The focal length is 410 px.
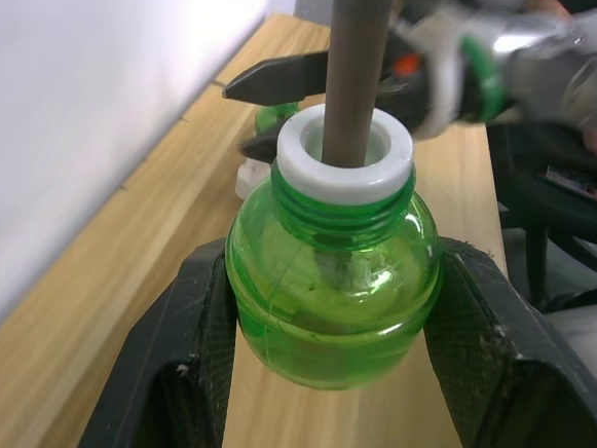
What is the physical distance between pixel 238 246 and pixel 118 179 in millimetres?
260

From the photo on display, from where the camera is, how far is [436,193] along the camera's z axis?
1.136 feet

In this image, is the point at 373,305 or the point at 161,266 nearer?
the point at 373,305

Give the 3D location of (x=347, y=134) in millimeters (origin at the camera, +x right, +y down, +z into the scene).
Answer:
(7, -14, 61)

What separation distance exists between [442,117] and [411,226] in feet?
0.488

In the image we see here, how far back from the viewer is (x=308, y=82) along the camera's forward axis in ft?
0.749

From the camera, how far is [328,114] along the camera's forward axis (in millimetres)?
61

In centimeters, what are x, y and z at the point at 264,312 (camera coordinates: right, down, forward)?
(-0.6, 1.6, 7.2)

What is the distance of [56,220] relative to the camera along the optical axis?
0.249 meters

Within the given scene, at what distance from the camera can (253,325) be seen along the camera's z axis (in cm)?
7.6

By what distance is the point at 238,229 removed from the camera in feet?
0.248

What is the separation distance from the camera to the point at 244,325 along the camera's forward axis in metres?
0.080

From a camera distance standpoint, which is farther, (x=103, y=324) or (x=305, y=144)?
(x=103, y=324)

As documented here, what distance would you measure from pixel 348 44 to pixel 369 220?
2.5cm

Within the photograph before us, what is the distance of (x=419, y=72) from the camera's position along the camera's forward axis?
194mm

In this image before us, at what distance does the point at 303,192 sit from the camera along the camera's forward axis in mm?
61

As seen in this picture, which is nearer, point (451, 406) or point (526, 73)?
point (451, 406)

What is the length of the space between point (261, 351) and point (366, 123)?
0.049m

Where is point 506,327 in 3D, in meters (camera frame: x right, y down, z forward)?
(0.031, 0.016, 0.062)

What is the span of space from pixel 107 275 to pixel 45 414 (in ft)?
0.256

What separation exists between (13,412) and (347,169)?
214 millimetres
